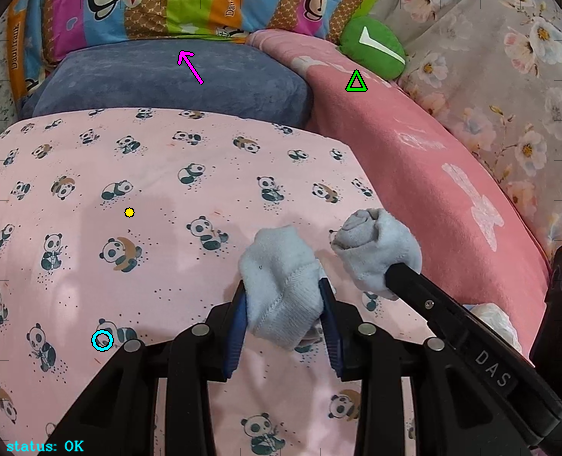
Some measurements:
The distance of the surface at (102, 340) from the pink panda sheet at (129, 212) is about 11.3 centimeters.
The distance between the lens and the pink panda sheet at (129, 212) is 17.8 centimeters.
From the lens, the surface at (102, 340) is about 11.5 centimeters away.
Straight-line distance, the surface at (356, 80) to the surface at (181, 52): 52.5 centimeters.
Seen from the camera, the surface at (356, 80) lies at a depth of 57.5 centimeters.
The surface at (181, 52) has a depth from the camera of 48.6 centimeters.
